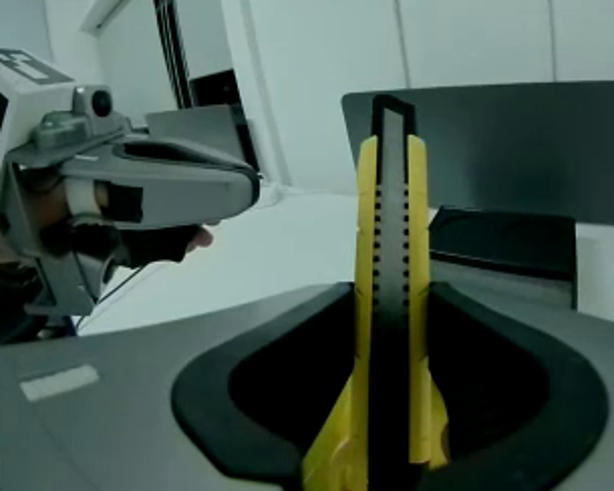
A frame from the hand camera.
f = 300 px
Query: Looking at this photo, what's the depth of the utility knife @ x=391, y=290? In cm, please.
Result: 12.2 centimeters
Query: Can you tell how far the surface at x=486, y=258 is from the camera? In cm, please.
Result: 33.7 centimeters
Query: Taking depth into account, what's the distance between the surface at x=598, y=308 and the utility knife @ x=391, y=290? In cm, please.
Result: 36.7 centimeters
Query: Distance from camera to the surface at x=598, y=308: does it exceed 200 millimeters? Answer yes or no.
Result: yes
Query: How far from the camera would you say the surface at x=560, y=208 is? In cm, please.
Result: 39.6 centimeters
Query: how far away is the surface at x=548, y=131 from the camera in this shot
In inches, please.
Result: 13.1 inches
